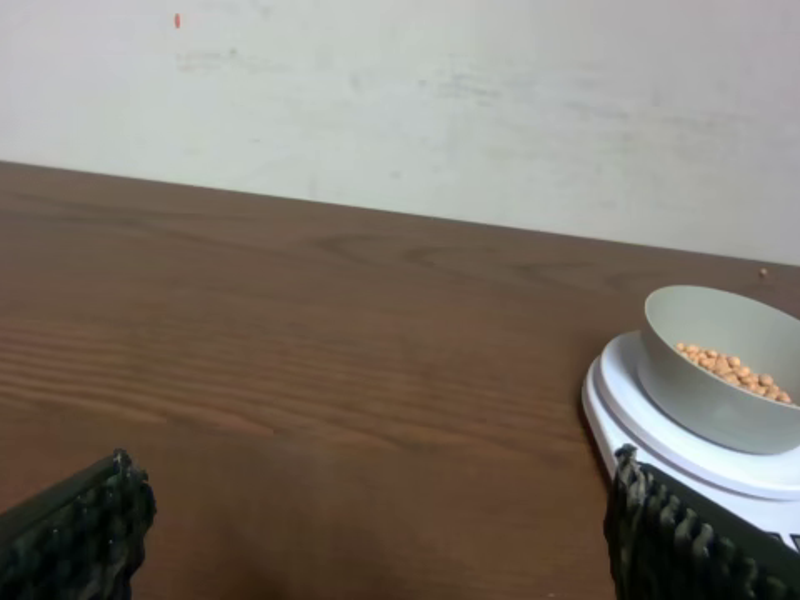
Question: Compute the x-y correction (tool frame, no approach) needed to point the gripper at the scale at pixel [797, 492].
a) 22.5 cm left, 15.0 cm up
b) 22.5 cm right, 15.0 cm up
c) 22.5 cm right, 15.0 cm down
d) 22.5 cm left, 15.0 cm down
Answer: c

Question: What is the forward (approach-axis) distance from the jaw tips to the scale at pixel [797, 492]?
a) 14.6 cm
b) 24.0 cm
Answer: a

